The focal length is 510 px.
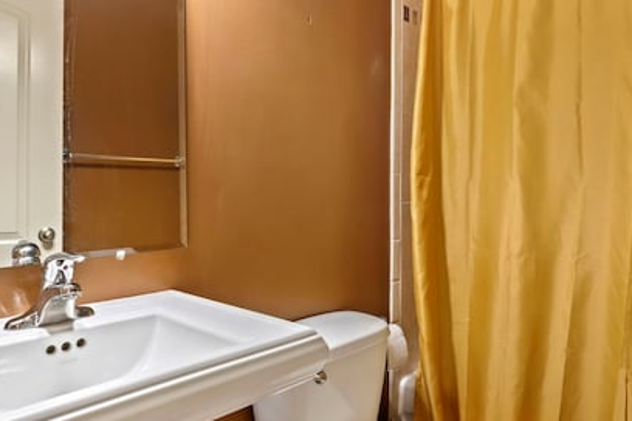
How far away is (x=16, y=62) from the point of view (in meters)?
0.95

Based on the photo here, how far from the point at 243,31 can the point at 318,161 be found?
0.42 meters

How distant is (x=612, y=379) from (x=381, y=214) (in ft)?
2.61

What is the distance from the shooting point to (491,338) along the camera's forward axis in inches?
60.6

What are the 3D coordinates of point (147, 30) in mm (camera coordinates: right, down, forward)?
(-372, -401, 1119)

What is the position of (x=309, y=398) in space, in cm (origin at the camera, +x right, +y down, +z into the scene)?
(-2, 45, 126)

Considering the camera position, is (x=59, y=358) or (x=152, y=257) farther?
(x=152, y=257)

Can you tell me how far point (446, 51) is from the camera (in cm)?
158

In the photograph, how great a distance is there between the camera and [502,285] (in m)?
1.50

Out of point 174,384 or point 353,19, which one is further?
point 353,19

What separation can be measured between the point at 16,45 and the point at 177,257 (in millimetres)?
538

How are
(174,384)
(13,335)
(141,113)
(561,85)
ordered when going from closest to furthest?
(174,384)
(13,335)
(141,113)
(561,85)

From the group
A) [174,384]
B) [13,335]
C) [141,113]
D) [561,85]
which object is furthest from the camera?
[561,85]

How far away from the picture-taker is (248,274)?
1.34 m

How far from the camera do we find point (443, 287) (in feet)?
5.45

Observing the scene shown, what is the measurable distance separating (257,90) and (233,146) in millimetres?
166

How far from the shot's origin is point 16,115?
37.3 inches

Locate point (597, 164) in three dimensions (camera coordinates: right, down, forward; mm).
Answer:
(742, -122, 1331)

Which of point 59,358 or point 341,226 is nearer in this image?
point 59,358

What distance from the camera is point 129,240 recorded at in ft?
3.64

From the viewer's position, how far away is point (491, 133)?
151 cm

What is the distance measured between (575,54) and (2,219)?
140cm

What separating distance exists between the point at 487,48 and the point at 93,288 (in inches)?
48.4
